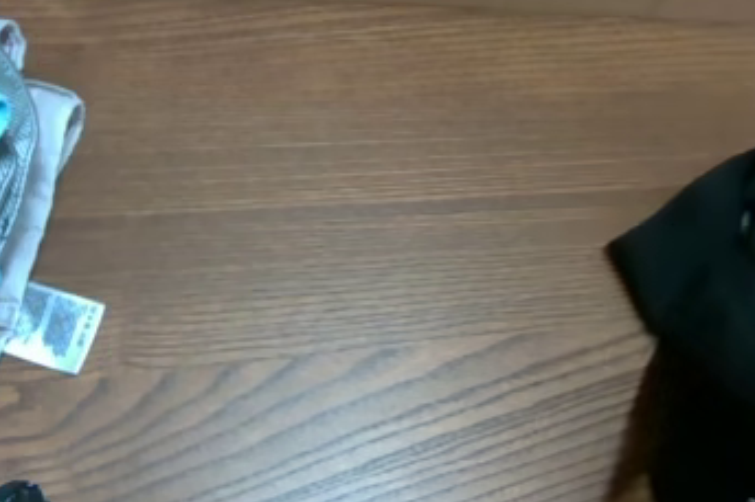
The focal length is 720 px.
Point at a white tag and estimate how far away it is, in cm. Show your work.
Position in the image: (58, 321)
Edge pixels: (18, 316), (93, 341)
Size in the image = √((93 - 18)² + (341 - 316)²) = 79 px
Physical size ≈ 3.7 cm
Depth = focal length × physical size / size in the image = 720 × 3.7 / 79 = 33.7 cm
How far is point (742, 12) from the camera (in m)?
0.594
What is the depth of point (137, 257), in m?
0.375
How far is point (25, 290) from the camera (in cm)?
34.1
